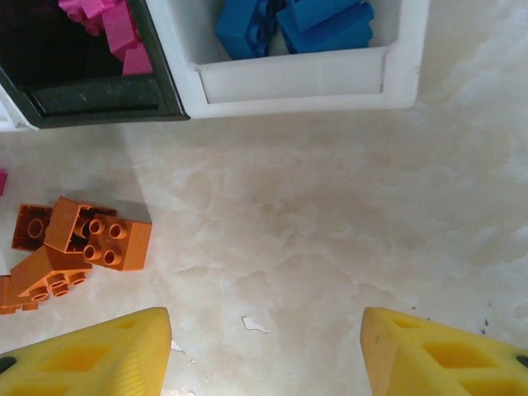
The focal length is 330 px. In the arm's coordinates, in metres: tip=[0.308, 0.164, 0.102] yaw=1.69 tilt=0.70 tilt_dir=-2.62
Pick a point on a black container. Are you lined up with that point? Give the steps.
Black container: at (39, 69)
Spot straight below the gripper: (317, 294)
Error right in the picture ≈ -0.172 m
Error up in the picture ≈ 0.145 m
Picture right, in the arm's axes = (cos(yaw), sin(yaw)) = (cos(1.69), sin(1.69)) = (-0.119, 0.993)
Picture up, in the arm's axes = (-sin(yaw), cos(yaw)) = (-0.993, -0.119)
Move = error right × picture right + error up × picture up = -0.172 × (-0.119, 0.993) + 0.145 × (-0.993, -0.119) = (-0.124, -0.188) m
New position = tip + move = (0.308, 0.164) + (-0.124, -0.188) = (0.184, -0.024) m
Length of the move = √((-0.124)² + (-0.188)²) = 0.225 m
Lined up (within 0.02 m)? 0.225 ≥ 0.02, so no
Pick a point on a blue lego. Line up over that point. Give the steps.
Blue lego: at (246, 26)
Spot straight below the gripper: (317, 294)
Error right in the picture ≈ -0.027 m
Error up in the picture ≈ 0.145 m
Picture right, in the arm's axes = (cos(yaw), sin(yaw)) = (cos(1.69), sin(1.69)) = (-0.119, 0.993)
Picture up, in the arm's axes = (-sin(yaw), cos(yaw)) = (-0.993, -0.119)
Move = error right × picture right + error up × picture up = -0.027 × (-0.119, 0.993) + 0.145 × (-0.993, -0.119) = (-0.141, -0.044) m
New position = tip + move = (0.308, 0.164) + (-0.141, -0.044) = (0.167, 0.120) m
Length of the move = √((-0.141)² + (-0.044)²) = 0.148 m
Already lined up (within 0.02 m)? 0.148 ≥ 0.02, so no
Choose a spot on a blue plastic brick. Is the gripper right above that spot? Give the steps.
Blue plastic brick: at (347, 30)
Spot straight below the gripper: (317, 294)
Error right in the picture ≈ 0.027 m
Error up in the picture ≈ 0.132 m
Picture right, in the arm's axes = (cos(yaw), sin(yaw)) = (cos(1.69), sin(1.69)) = (-0.119, 0.993)
Picture up, in the arm's axes = (-sin(yaw), cos(yaw)) = (-0.993, -0.119)
Move = error right × picture right + error up × picture up = 0.027 × (-0.119, 0.993) + 0.132 × (-0.993, -0.119) = (-0.134, 0.011) m
New position = tip + move = (0.308, 0.164) + (-0.134, 0.011) = (0.174, 0.175) m
Length of the move = √((-0.134)² + 0.011²) = 0.134 m
Lined up (within 0.02 m)? 0.134 ≥ 0.02, so no
